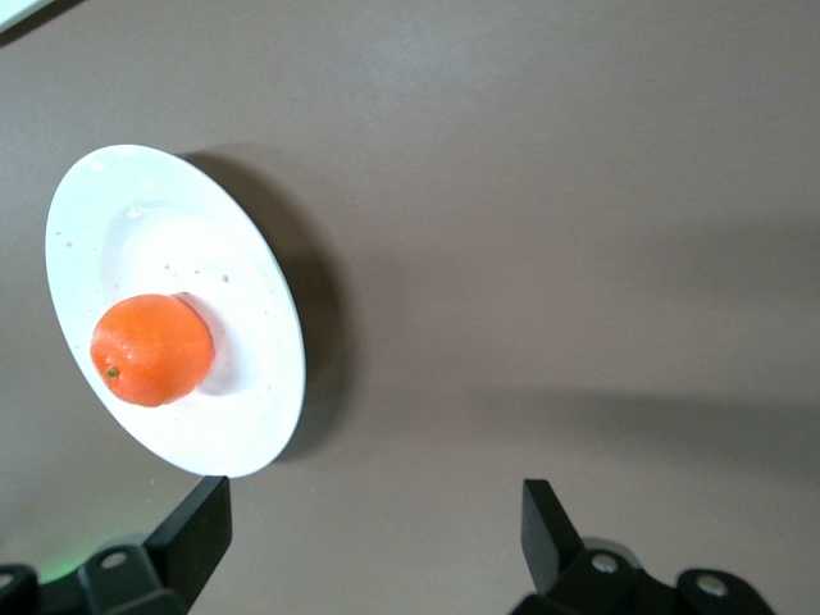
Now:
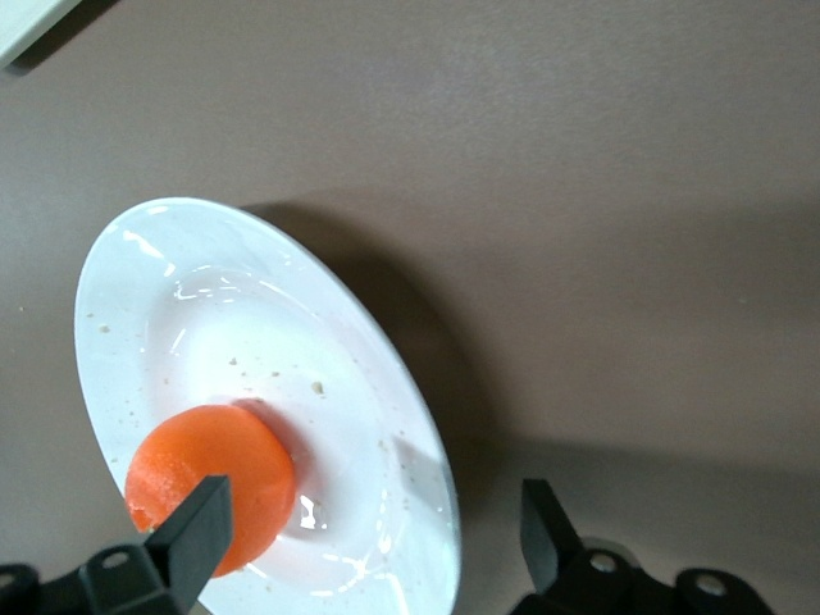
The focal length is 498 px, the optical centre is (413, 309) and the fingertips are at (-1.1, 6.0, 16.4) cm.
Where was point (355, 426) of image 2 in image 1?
[254, 315]
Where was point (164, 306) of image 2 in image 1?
[117, 225]
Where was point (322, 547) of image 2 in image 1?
[228, 396]
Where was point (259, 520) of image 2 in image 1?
[186, 364]
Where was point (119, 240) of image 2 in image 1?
[85, 173]
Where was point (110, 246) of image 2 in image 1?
[77, 178]
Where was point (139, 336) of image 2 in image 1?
[96, 249]
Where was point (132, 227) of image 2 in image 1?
[97, 164]
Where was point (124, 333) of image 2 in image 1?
[85, 247]
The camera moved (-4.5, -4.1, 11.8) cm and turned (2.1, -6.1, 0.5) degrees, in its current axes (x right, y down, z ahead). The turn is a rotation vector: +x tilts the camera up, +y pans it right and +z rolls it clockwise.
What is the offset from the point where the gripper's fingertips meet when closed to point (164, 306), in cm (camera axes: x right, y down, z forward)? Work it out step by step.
Match in image 1: (117, 225)
Lens distortion: small
With the camera's turn undone = (117, 225) rotated by (-2.1, 6.1, -0.5) degrees = (185, 250)
Disparity in y = 250 - 306 = -56 px
Pixels from centre = 250 - 309 = -59 px
Depth = (focal length × move down - pixels from centre × move ahead) / disparity = (498 × (-4.1) - (-59) × 11.8) / (-56) = (-2041.8 - (-696.2)) / (-56) = -1345.6 / (-56) = 24.0 cm
Right of the camera = (x - centre x) × depth / focal length = (164 - 413) × 24.0 / 498 = -12.0 cm
Down from the camera = (y - centre y) × depth / focal length = (306 - 309) × 24.0 / 498 = -0.1 cm
Offset = (right, down, depth) - fingertips = (-12.0, -0.1, 24.0) - (-1.1, 6.0, 16.4) = (-10.9, -6.1, 7.6) cm
Is that point where the fingertips would close? no
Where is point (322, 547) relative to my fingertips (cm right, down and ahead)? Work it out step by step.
Match in image 1: (228, 396)
Lens distortion: small
With the camera's turn undone = (228, 396) rotated by (-2.1, 6.1, -0.5) degrees = (286, 413)
Disparity in y = 413 - 547 = -134 px
Pixels from centre = 413 - 309 = 104 px
Depth = (focal length × move down - pixels from centre × move ahead) / disparity = (498 × (-4.1) - 104 × 11.8) / (-134) = (-2041.8 - 1227.2) / (-134) = -3269 / (-134) = 24.4 cm
Right of the camera = (x - centre x) × depth / focal length = (322 - 413) × 24.4 / 498 = -4.5 cm
Down from the camera = (y - centre y) × depth / focal length = (547 - 309) × 24.4 / 498 = 11.7 cm
Offset = (right, down, depth) - fingertips = (-4.5, 11.7, 24.4) - (-1.1, 6.0, 16.4) = (-3.4, 5.7, 8.0) cm
Is that point where the fingertips would close? no
